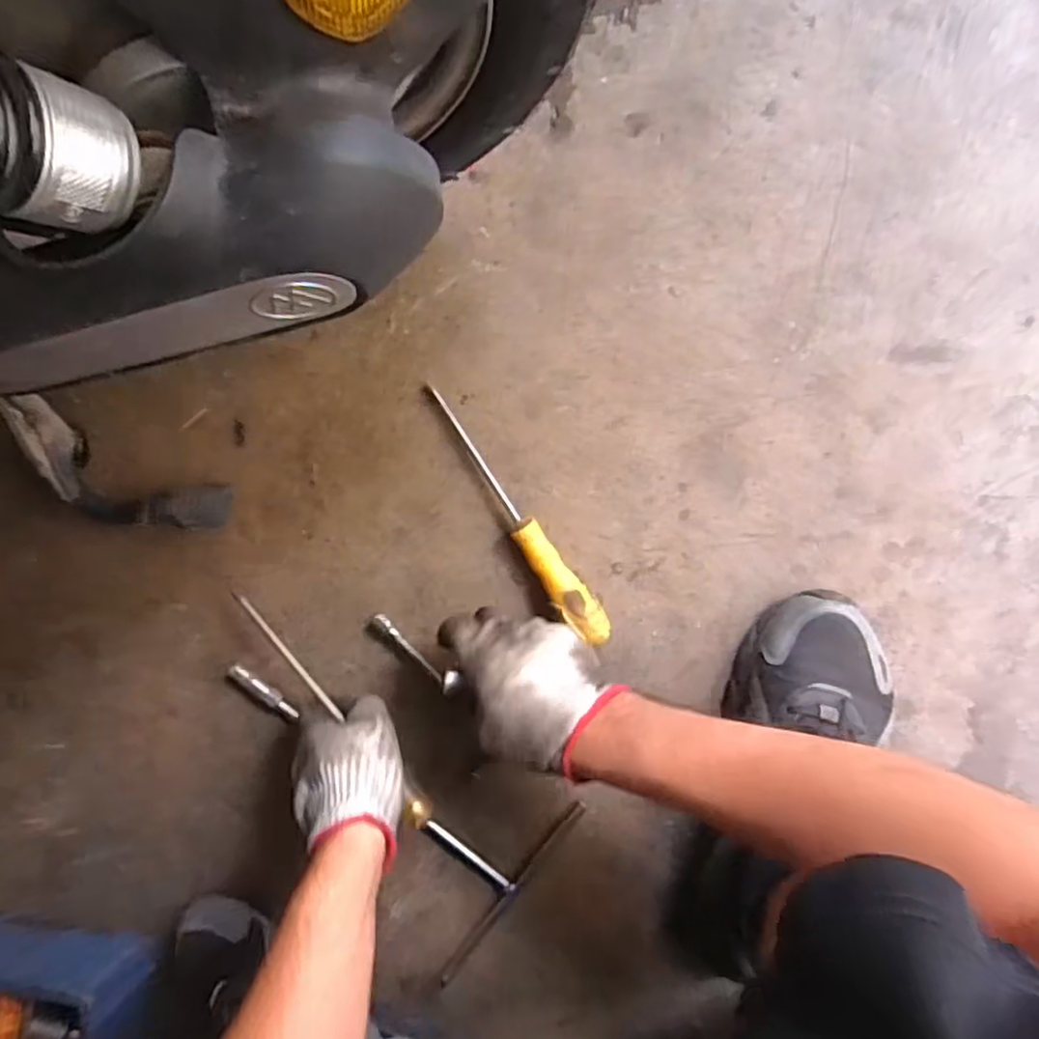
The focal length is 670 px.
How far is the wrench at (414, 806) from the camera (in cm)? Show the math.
Opposite edges: (233, 664), (453, 980)
True size across the view ~ 32.8 cm
Apparent size = sqrt((453 - 233)**2 + (980 - 664)**2) = 385 px
Depth = focal length * true size / apparent size = 670 * 32.8 / 385 = 57.1 cm
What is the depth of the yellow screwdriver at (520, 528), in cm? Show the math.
Opposite edges: (421, 390), (610, 638)
True size across the view ~ 24.8 cm
Apparent size = sqrt((610 - 421)**2 + (638 - 390)**2) = 312 px
Depth = focal length * true size / apparent size = 670 * 24.8 / 312 = 53.3 cm
